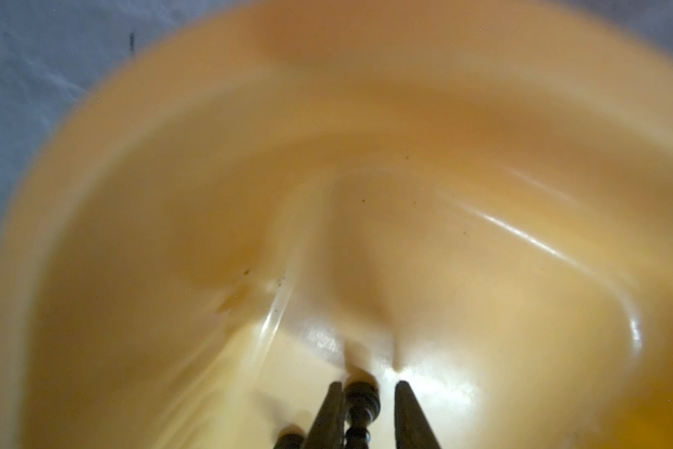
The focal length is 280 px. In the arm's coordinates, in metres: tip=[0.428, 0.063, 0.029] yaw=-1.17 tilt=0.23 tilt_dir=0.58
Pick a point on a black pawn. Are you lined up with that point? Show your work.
Black pawn: at (362, 398)
Where the gripper would land: (369, 372)
Offset right in the picture ≈ -0.003 m
Offset up in the picture ≈ -0.007 m
Picture right, in the arm's axes = (cos(yaw), sin(yaw)) = (cos(-1.17), sin(-1.17)) = (0.390, -0.921)
Picture up, in the arm's axes = (-sin(yaw), cos(yaw)) = (0.921, 0.390)
Move = offset right × picture right + offset up × picture up = -0.003 × (0.390, -0.921) + (-0.007) × (0.921, 0.390) = (-0.008, 0.000) m
New position = tip + move = (0.428, 0.063) + (-0.008, 0.000) = (0.420, 0.063) m
Length of the move = √((-0.008)² + 0.000²) = 0.008 m
Lined up (within 0.02 m)? 0.008 < 0.02, so yes
